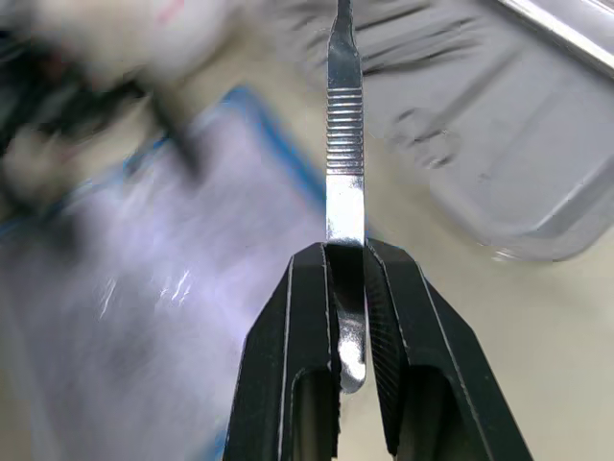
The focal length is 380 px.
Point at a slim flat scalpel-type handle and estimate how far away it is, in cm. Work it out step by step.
Location: (344, 144)
Endpoints: (327, 196), (364, 196)
Size in the image = 364 - 327 = 37 px
Physical size: about 1.0 cm
Distance from the camera = focal length * physical size / size in the image = 380 * 1.0 / 37 = 10.3 cm
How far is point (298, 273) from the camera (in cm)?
7.7
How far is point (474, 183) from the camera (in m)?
0.23
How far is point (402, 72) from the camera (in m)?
0.27
